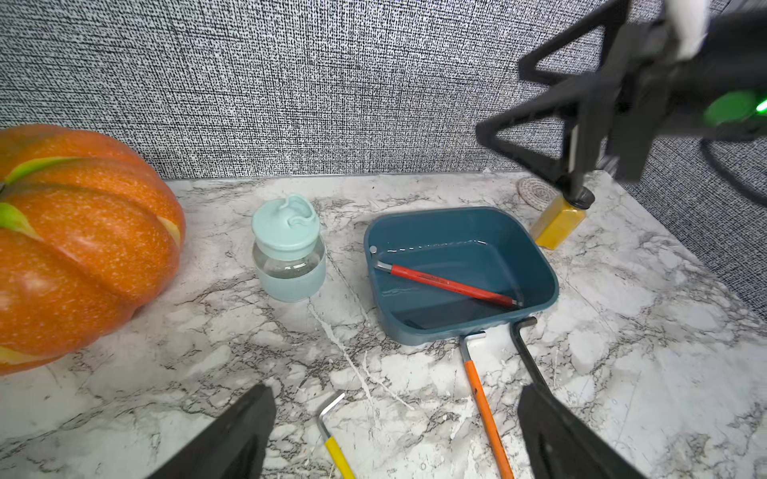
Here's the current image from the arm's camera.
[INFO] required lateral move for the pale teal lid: left
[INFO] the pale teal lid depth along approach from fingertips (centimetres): 18.5
